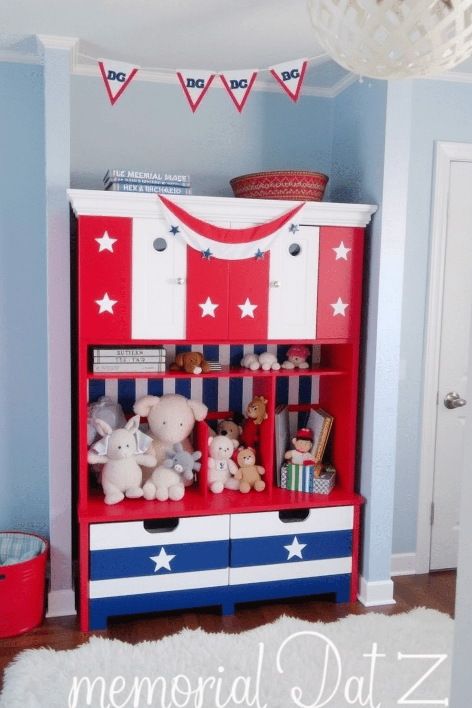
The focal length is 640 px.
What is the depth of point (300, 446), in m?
2.844
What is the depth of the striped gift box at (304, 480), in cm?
279.9
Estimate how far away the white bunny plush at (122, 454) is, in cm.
259.4
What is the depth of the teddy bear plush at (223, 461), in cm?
276.6
